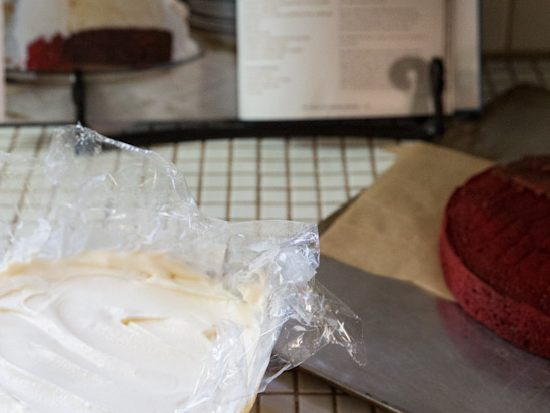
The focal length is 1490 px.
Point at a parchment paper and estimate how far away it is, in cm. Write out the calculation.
Pixel: (403, 217)
Endpoints: (361, 267), (457, 152)
Size in the image = √((457 - 361)² + (267 - 152)²) = 150 px
True size ≈ 11.3 cm
Distance from the camera = focal length · true size / size in the image = 1490 · 11.3 / 150 = 112.2 cm
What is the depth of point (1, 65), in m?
1.239
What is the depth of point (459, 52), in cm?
125.3
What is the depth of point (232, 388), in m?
0.882
